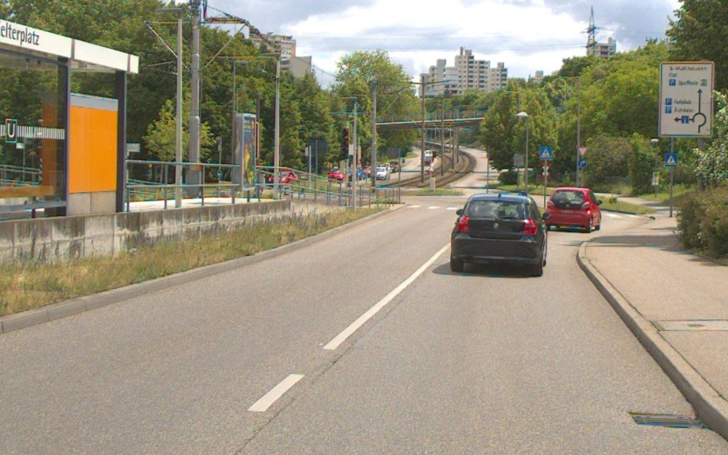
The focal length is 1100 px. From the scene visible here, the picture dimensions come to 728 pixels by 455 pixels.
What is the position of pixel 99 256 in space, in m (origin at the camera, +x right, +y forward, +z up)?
(-4.32, 18.25, -0.44)

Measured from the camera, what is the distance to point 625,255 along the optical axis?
2359 centimetres

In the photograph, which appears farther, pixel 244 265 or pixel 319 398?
pixel 244 265

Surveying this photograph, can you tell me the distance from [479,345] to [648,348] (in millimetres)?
1735

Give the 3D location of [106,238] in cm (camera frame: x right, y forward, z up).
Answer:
(-437, 1901, -17)

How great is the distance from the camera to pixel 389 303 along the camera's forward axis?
14.7m

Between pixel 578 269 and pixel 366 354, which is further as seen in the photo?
pixel 578 269

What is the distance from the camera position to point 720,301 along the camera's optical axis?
14.3m

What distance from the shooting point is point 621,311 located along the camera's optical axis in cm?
1440

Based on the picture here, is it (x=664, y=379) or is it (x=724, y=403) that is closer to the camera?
(x=724, y=403)

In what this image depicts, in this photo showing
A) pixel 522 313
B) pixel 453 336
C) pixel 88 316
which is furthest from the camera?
pixel 522 313

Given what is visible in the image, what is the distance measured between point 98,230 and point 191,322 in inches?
277

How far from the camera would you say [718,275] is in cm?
1837

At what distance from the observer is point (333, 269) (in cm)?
1988

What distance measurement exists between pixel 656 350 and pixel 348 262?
11117 millimetres

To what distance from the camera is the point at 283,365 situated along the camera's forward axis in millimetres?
9523

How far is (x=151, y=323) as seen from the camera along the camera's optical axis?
12111 mm

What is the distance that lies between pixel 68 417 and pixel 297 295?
802cm

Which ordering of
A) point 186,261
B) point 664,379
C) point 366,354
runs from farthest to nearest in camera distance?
point 186,261 > point 366,354 > point 664,379

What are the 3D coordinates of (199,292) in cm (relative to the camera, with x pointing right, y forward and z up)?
(-227, 1534, -85)

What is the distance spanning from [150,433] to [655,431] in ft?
10.6

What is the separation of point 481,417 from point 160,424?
84.1 inches

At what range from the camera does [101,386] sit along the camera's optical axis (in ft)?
27.4
